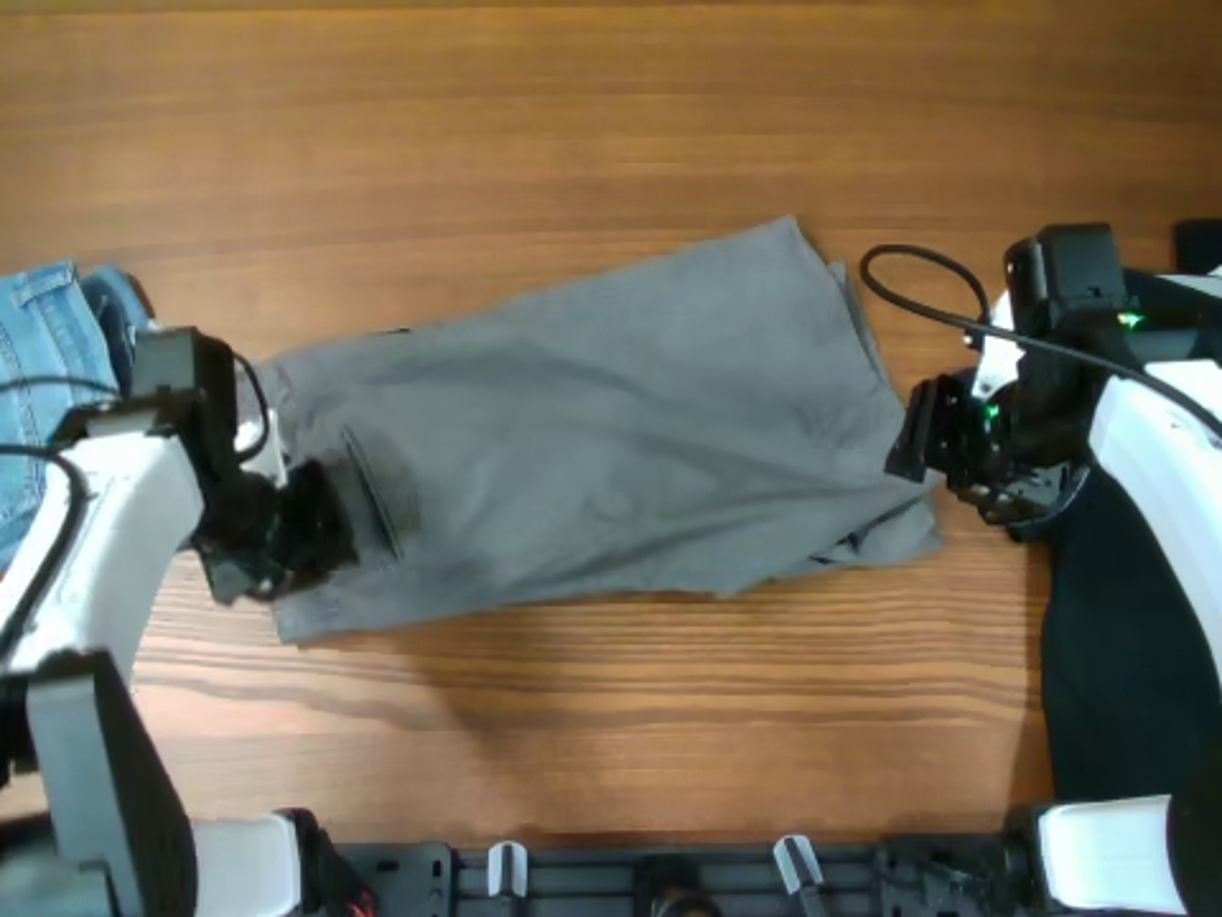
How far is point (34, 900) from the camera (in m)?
0.433
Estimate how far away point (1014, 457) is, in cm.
70.6
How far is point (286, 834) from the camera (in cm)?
67.5
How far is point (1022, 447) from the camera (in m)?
0.695
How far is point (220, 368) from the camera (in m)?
0.729
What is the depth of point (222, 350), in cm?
73.7
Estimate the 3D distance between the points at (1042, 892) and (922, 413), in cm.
30.1
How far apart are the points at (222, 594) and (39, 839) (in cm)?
34.3
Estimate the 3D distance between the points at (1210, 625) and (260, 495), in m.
0.536
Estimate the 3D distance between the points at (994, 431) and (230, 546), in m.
0.481
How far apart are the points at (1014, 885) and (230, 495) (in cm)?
53.1
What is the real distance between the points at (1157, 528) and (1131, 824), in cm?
15.3
